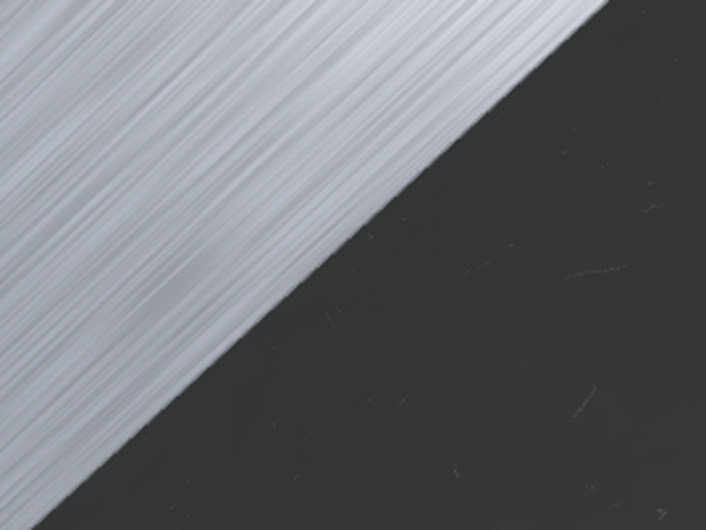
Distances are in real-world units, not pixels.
* **d(the spot at (158, 203), the spot at (442, 276)):** 39 cm.
* **sensor-to-spot at (505, 376) distance:** 59 cm.
* **less depth (the spot at (158, 203) vs the spot at (442, 276)):** The spot at (158, 203).
* **the spot at (355, 428) z-depth:** 63 cm.
* **point-to-point distance the spot at (274, 95)–the spot at (639, 74):** 43 cm.
* **distance from camera to the spot at (639, 74):** 69 cm.
